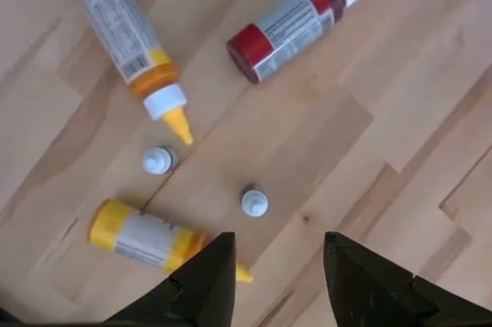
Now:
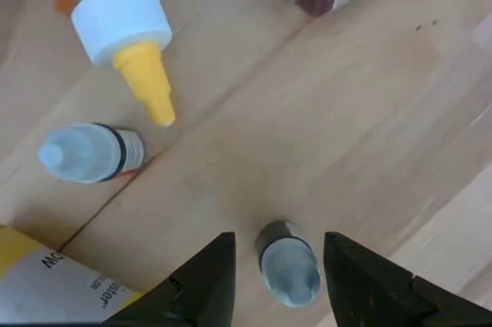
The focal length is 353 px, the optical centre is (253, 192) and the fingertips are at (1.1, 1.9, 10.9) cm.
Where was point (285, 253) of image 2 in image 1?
[252, 196]
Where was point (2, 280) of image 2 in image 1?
[124, 224]
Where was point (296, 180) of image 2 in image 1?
[256, 163]
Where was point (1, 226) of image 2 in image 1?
[115, 201]
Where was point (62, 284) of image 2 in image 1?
[149, 224]
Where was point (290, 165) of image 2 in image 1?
[251, 156]
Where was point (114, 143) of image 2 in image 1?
[170, 156]
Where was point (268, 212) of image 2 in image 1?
[243, 180]
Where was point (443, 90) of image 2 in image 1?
[323, 110]
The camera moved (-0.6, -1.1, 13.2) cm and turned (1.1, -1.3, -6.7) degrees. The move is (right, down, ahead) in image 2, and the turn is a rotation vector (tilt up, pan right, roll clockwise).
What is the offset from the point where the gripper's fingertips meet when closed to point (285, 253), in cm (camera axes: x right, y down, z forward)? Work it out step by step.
Match in image 1: (252, 196)
Lens distortion: small
Corrected for the turn = (252, 196) rotated by (-1.1, 1.3, 6.7) degrees = (259, 203)
Disparity in y = 203 - 253 = -50 px
Pixels from centre = 203 - 192 = 11 px
Depth = (focal length × move down - pixels from centre × move ahead) / disparity = (353 × (-1.1) - 11 × 13.2) / (-50) = (-388.3 - 145.2) / (-50) = -533.5 / (-50) = 10.7 cm
Right of the camera = (x - centre x) × depth / focal length = (285 - 253) × 10.7 / 353 = 1.0 cm
Down from the camera = (y - centre y) × depth / focal length = (253 - 192) × 10.7 / 353 = 1.8 cm
Offset = (right, down, depth) - fingertips = (1.0, 1.8, 10.7) - (1.1, 1.9, 10.9) = (-0.1, -0.1, -0.2) cm
Would the fingertips close on that exact spot? yes
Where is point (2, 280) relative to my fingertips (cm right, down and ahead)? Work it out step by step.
Match in image 1: (124, 224)
Lens distortion: small
Corrected for the turn = (124, 224) rotated by (-1.1, 1.3, 6.7) degrees = (130, 216)
Disparity in x = 130 - 2 = 128 px
Pixels from centre = 130 - 253 = -123 px
Depth = (focal length × move right - pixels from centre × move ahead) / disparity = (353 × (-0.6) - (-123) × 13.2) / 128 = (-211.8 - (-1623.6)) / 128 = 1411.8 / 128 = 11.0 cm
Right of the camera = (x - centre x) × depth / focal length = (2 - 253) × 11.0 / 353 = -7.8 cm
Down from the camera = (y - centre y) × depth / focal length = (280 - 192) × 11.0 / 353 = 2.7 cm
Offset = (right, down, depth) - fingertips = (-7.8, 2.7, 11.0) - (1.1, 1.9, 10.9) = (-8.9, 0.8, 0.1) cm
Would the fingertips close on that exact spot? no
